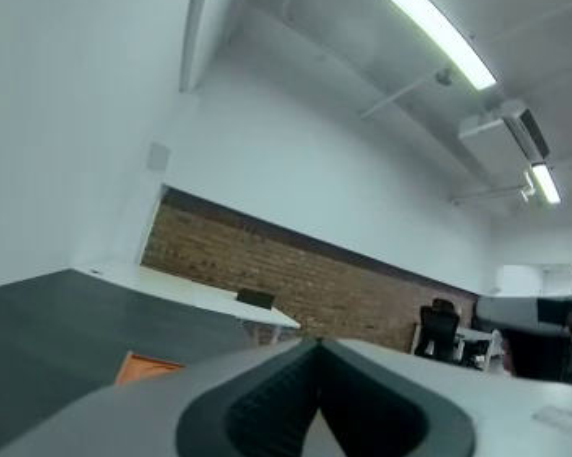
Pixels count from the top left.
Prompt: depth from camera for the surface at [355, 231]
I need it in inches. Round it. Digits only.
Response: 96

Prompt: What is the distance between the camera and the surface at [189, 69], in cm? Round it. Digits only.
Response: 140

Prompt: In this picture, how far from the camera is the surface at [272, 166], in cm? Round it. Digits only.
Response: 211

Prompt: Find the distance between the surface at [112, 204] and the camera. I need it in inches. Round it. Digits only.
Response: 48

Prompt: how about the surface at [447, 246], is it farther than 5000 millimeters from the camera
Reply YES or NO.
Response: NO

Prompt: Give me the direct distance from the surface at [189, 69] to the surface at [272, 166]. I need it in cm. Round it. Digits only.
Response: 101

